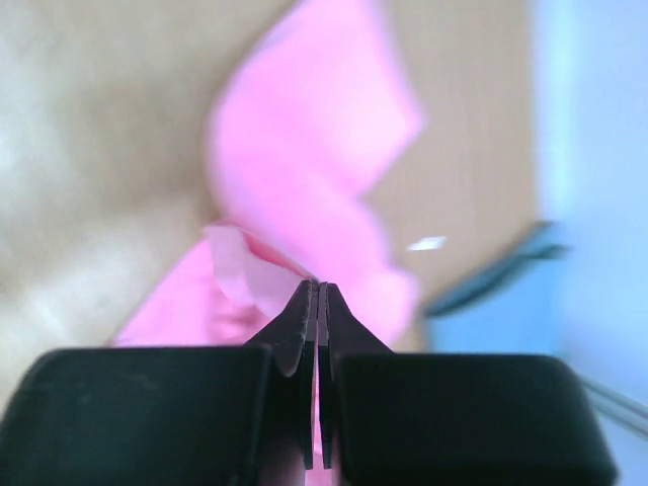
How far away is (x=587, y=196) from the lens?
0.457 metres

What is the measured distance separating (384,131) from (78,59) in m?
0.223

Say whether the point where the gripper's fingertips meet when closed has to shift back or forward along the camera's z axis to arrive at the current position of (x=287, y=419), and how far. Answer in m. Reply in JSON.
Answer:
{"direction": "back", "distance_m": 0.095}

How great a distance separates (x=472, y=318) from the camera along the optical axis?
0.413 m

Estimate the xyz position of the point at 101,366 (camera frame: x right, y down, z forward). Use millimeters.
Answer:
(-19, 11, 34)

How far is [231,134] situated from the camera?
0.884 ft

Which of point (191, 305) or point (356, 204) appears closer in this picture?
point (191, 305)

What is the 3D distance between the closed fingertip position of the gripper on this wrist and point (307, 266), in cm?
17.9

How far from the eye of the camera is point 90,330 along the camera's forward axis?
25.1 centimetres

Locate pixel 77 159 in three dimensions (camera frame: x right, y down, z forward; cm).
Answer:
(-14.3, -4.8, 22.6)

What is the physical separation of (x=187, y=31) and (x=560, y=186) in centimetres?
44.5

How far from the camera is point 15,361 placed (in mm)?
233

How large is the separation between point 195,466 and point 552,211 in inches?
22.07

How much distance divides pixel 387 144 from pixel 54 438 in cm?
33.7

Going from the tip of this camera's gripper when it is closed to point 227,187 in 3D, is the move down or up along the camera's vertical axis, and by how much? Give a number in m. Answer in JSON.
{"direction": "up", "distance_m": 0.056}

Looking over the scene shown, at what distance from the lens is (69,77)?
0.216 metres

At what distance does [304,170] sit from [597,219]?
1.209 feet

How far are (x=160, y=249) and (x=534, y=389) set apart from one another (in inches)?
10.34

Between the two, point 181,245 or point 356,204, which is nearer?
point 181,245

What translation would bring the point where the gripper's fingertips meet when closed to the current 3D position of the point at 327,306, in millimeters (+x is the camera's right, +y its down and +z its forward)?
(3, 0, -35)

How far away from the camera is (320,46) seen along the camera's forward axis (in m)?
0.289

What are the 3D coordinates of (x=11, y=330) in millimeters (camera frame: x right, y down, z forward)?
(-183, 51, 229)

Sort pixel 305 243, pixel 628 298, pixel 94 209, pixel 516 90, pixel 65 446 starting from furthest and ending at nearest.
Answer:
pixel 628 298, pixel 516 90, pixel 305 243, pixel 94 209, pixel 65 446

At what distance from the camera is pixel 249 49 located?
0.863 ft

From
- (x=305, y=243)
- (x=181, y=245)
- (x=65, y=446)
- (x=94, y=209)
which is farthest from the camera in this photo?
(x=305, y=243)

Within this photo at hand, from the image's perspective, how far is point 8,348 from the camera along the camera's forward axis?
9.06 inches

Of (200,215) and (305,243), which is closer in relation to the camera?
(200,215)
